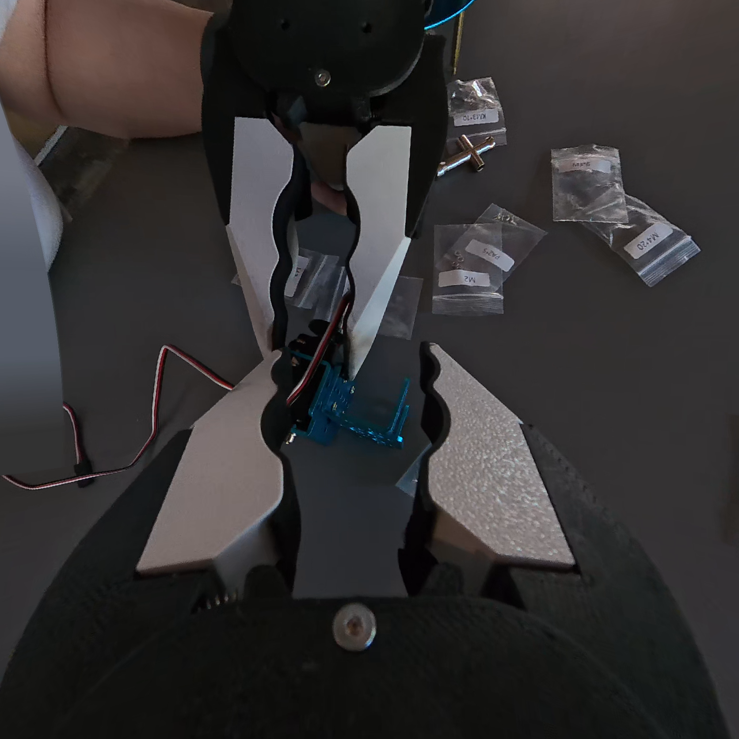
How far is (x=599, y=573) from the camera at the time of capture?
0.060m

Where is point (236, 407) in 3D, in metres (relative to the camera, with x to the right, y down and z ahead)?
(-0.037, 0.011, 0.098)

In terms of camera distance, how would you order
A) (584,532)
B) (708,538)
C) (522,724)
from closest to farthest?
(522,724), (584,532), (708,538)

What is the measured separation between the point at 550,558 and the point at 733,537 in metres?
0.175

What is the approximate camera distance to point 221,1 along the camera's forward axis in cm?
212.5

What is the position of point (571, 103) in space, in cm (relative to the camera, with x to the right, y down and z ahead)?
(14.0, -18.5, 25.7)

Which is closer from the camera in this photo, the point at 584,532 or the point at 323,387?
the point at 584,532

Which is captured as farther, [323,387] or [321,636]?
[323,387]

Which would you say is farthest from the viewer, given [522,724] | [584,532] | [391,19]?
[391,19]

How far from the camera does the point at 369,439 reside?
188 millimetres

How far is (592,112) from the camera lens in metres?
0.253

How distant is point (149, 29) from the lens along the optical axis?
0.247m

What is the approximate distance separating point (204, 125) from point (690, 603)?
0.289 meters

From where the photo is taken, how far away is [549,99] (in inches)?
10.26

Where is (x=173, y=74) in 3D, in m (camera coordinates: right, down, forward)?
(-0.138, -0.206, 0.252)

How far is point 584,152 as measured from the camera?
0.787ft

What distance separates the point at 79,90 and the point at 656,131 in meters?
0.408

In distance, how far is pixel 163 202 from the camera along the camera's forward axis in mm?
269

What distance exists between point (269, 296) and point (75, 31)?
0.285 meters

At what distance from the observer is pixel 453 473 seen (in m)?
0.079

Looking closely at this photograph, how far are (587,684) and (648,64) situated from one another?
14.67 inches

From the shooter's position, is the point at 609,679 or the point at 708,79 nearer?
the point at 609,679

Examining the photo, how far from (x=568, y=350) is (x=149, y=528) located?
20.8 cm
